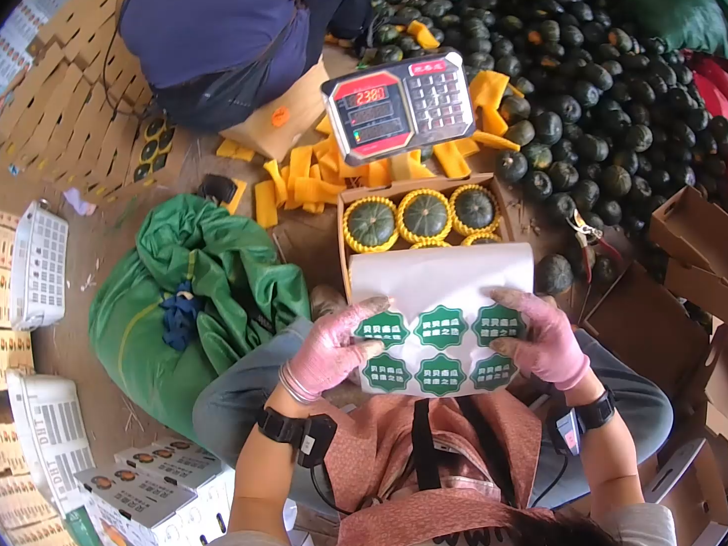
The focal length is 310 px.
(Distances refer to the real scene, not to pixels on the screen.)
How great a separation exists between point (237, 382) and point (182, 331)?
11.27 inches

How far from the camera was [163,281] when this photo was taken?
652 mm

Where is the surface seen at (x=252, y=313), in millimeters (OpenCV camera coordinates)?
(-265, 92, 682)

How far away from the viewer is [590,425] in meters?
0.241

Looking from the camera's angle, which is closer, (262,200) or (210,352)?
(210,352)

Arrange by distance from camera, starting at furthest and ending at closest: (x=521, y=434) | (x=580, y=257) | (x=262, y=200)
(x=262, y=200), (x=580, y=257), (x=521, y=434)

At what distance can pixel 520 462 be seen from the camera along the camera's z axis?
1.177 ft

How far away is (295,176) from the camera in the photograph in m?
0.780

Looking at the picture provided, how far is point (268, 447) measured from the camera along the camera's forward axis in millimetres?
302

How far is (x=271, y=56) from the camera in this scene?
0.493 metres

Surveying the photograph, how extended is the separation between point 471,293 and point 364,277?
12.1 centimetres

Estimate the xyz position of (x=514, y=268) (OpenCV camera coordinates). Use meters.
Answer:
(0.159, -0.005, 0.296)

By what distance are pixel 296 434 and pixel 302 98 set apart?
812 millimetres

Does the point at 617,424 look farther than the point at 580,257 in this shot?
No

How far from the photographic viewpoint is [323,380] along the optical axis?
315mm

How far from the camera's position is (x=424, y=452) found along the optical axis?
37.9 cm

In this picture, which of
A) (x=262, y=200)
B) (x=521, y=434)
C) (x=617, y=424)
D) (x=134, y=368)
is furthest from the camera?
(x=262, y=200)

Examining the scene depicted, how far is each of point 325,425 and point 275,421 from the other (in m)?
0.058

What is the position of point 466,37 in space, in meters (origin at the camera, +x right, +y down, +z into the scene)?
(0.325, -0.811, 0.765)

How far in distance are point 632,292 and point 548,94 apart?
2.172 ft

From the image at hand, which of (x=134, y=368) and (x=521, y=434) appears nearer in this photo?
(x=521, y=434)

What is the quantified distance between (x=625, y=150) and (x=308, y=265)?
3.276ft

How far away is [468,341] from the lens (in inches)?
12.86
